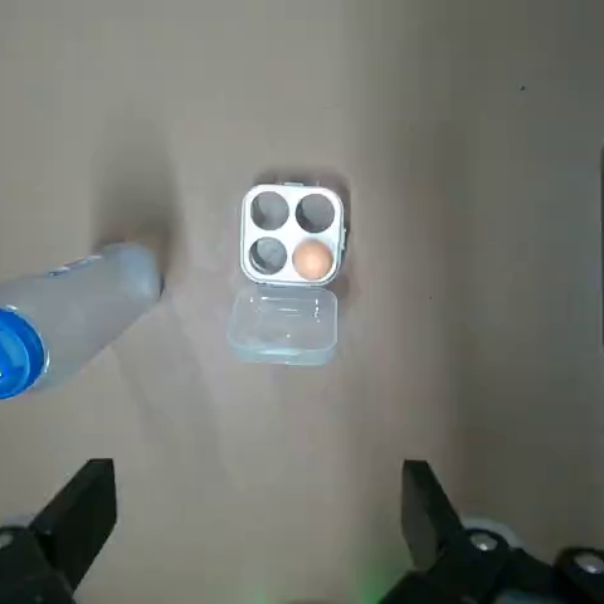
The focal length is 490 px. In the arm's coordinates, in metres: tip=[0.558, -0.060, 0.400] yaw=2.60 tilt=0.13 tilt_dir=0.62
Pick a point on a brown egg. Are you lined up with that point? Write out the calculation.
Brown egg: pixel (312, 257)
Going straight down, the gripper lands at: (303, 273)
Gap right in the picture ≈ 0.009 m
Gap up in the picture ≈ 0.018 m
Picture right, in the arm's axes = (cos(yaw), sin(yaw)) = (cos(2.60), sin(2.60)) = (-0.857, 0.516)
Picture up, in the arm's axes = (-sin(yaw), cos(yaw)) = (-0.516, -0.857)
Move = gap right × picture right + gap up × picture up = 0.009 × (-0.857, 0.516) + 0.018 × (-0.516, -0.857) = (-0.017, -0.011) m
Goal = tip + move = (0.558, -0.060) + (-0.017, -0.011) = (0.541, -0.071) m
Length of the move = √((-0.017)² + (-0.011)²) = 0.02025 m
Lined up (within 0.02 m)? 0.02025 ≥ 0.02, so no
